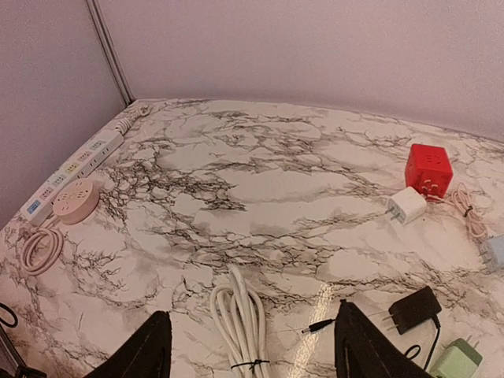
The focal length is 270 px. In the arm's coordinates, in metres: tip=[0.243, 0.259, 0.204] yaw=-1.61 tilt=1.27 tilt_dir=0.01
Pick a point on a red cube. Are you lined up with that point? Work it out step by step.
Red cube: pixel (428, 168)
Going straight down, the gripper lands at: (280, 377)
Offset right in the image ≈ 0.231 m
Offset up in the image ≈ 0.213 m
Image right, in the arm's axes = (cos(yaw), sin(yaw)) = (cos(-1.61), sin(-1.61)) = (-0.039, -0.999)
Image up, in the arm's axes = (-sin(yaw), cos(yaw)) = (0.999, -0.039)
Move = offset right × image right + offset up × image up = 0.231 × (-0.039, -0.999) + 0.213 × (0.999, -0.039) = (0.204, -0.239) m
Goal = tip + move = (0.243, 0.259) + (0.204, -0.239) = (0.447, 0.020) m
Length of the move = √(0.204² + (-0.239)²) = 0.314 m
Lined up (within 0.02 m)? 0.314 ≥ 0.02, so no
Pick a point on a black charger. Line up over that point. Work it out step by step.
Black charger: pixel (413, 309)
Going straight down, the gripper lands at: (280, 377)
Offset right in the image ≈ 0.147 m
Offset up in the image ≈ 0.044 m
Image right, in the arm's axes = (cos(yaw), sin(yaw)) = (cos(-1.61), sin(-1.61)) = (-0.039, -0.999)
Image up, in the arm's axes = (-sin(yaw), cos(yaw)) = (0.999, -0.039)
Move = offset right × image right + offset up × image up = 0.147 × (-0.039, -0.999) + 0.044 × (0.999, -0.039) = (0.038, -0.149) m
Goal = tip + move = (0.243, 0.259) + (0.038, -0.149) = (0.281, 0.110) m
Length of the move = √(0.038² + (-0.149)²) = 0.154 m
Lined up already (within 0.02 m)? 0.154 ≥ 0.02, so no
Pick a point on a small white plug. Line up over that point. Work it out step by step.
Small white plug: pixel (406, 205)
Going straight down, the gripper lands at: (280, 377)
Offset right in the image ≈ 0.190 m
Offset up in the image ≈ 0.183 m
Image right, in the arm's axes = (cos(yaw), sin(yaw)) = (cos(-1.61), sin(-1.61)) = (-0.039, -0.999)
Image up, in the arm's axes = (-sin(yaw), cos(yaw)) = (0.999, -0.039)
Move = offset right × image right + offset up × image up = 0.190 × (-0.039, -0.999) + 0.183 × (0.999, -0.039) = (0.175, -0.197) m
Goal = tip + move = (0.243, 0.259) + (0.175, -0.197) = (0.418, 0.062) m
Length of the move = √(0.175² + (-0.197)²) = 0.264 m
Lined up already (within 0.02 m)? 0.264 ≥ 0.02, so no
